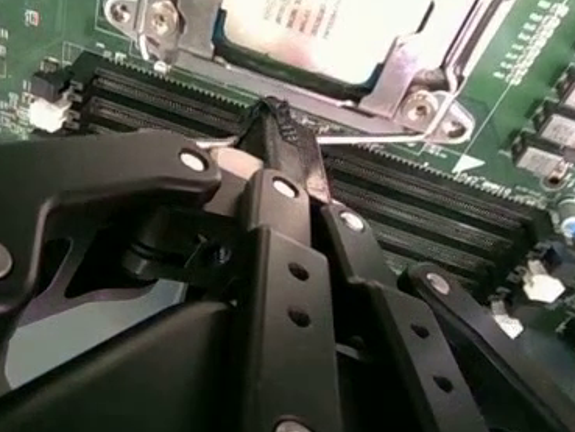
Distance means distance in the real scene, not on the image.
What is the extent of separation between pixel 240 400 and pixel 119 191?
1.68 inches

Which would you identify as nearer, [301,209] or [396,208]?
[301,209]

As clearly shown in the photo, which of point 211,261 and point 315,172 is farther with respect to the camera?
point 315,172

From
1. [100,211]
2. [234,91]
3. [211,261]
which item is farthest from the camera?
[234,91]

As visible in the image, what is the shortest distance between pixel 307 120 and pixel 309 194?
0.155 feet

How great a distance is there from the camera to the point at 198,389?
0.076 meters

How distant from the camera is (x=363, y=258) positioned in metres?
0.120

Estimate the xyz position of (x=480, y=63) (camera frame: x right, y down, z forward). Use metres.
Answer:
(0.048, -0.038, 0.156)

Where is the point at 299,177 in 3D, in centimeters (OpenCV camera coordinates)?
(0.3, -0.9, 13.9)

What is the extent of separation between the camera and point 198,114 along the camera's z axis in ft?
0.575

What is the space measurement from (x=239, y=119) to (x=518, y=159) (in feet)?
0.246

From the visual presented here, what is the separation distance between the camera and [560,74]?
0.509 ft

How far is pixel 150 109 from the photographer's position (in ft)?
0.577

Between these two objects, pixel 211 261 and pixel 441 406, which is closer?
pixel 441 406

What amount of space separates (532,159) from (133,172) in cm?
11.0

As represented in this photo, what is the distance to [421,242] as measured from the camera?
199 mm

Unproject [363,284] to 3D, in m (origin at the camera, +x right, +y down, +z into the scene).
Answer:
(0.013, 0.012, 0.109)

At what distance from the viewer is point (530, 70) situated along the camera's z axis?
15.6 centimetres

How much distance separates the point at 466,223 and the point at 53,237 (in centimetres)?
13.3

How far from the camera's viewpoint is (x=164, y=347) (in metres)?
0.079

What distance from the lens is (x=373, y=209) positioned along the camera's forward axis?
0.631 ft

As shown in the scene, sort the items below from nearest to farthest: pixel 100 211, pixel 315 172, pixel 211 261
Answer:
pixel 100 211
pixel 211 261
pixel 315 172
